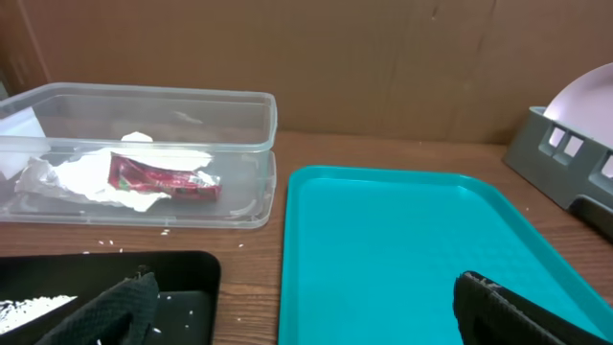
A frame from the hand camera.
what sideways move puts the gripper in line with the black tray seen at (52, 276)?
left: 0.213 metres

Find the depth of the black tray seen at (52, 276).
0.256 metres

